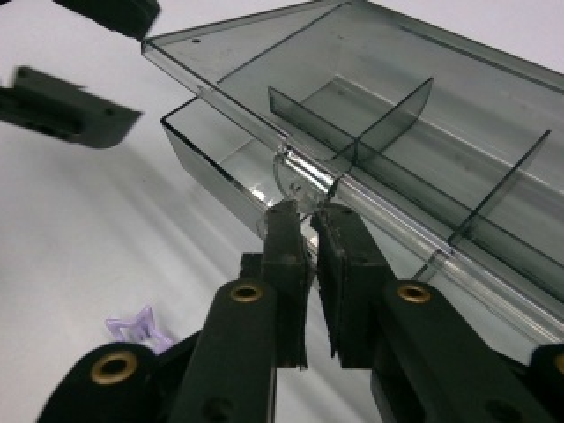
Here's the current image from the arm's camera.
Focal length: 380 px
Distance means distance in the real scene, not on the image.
How far are the spot at (295,381) and the spot at (321,355) from each other?

About 1.4cm

How far are the spot at (16,192) and the spot at (136,140) from each other?

About 7.3cm

How far are the spot at (358,66) and the spot at (6,328) from each other?

About 22.8cm

